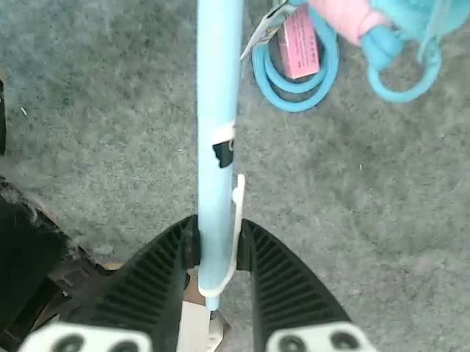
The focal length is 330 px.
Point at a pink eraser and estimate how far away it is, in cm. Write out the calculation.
Pixel: (297, 38)
Edge pixels: (279, 45), (316, 37)
Size in pixels = √((316 − 279)² + (45 − 37)²) = 38 px
Actual size ≈ 1.9 cm
Distance = focal length × actual size ÷ size in pixels = 330 × 1.9 ÷ 38 = 16.5 cm
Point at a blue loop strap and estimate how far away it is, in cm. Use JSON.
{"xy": [266, 75], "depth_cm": 19.1}
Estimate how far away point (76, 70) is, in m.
0.19
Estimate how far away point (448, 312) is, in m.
0.27
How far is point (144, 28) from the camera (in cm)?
18.1
